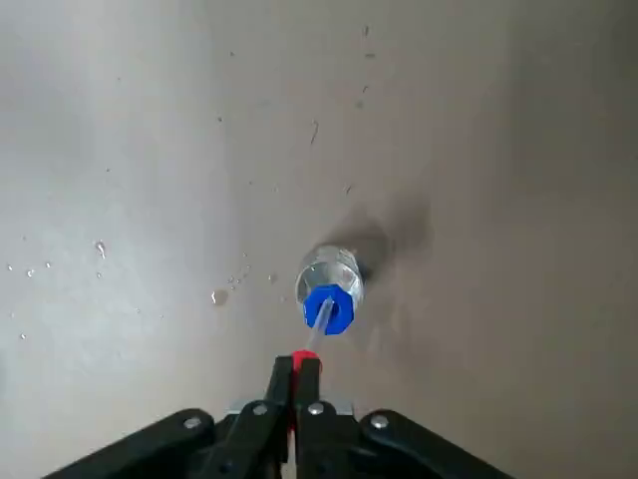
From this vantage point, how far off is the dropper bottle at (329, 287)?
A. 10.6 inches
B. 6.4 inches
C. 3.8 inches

A

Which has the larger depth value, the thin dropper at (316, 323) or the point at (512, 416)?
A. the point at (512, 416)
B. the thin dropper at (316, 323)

A

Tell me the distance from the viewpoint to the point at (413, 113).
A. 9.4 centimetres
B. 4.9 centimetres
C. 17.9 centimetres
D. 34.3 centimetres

D

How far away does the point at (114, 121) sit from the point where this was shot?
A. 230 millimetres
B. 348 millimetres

B

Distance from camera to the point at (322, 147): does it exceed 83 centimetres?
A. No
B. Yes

A

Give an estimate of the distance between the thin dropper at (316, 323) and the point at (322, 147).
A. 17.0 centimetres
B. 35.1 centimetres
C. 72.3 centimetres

A

